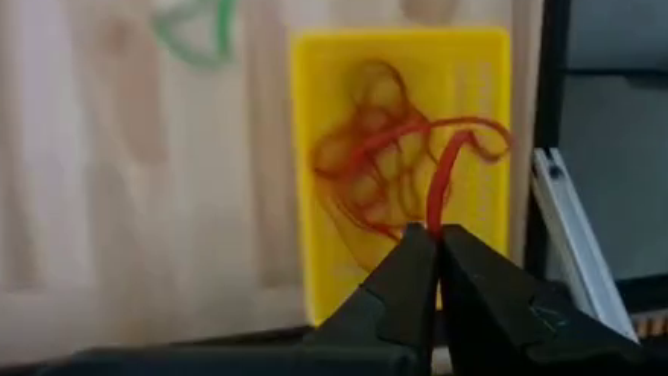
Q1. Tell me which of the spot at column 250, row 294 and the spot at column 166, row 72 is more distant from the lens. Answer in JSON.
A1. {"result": "spot at column 250, row 294"}

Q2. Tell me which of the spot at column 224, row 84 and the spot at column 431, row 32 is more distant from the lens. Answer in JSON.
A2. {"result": "spot at column 224, row 84"}

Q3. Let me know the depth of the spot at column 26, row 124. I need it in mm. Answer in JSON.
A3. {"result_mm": 270}

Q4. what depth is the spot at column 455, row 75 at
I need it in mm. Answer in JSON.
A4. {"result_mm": 288}

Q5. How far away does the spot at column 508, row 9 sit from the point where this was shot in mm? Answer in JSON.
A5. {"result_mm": 296}

